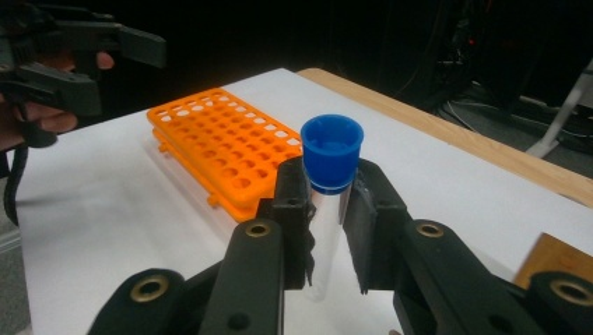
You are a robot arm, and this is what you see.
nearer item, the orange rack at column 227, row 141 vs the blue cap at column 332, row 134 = the blue cap
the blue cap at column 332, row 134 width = 1.2 cm
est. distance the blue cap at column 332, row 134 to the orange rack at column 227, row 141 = 30.9 cm
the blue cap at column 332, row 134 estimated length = 1.9 cm
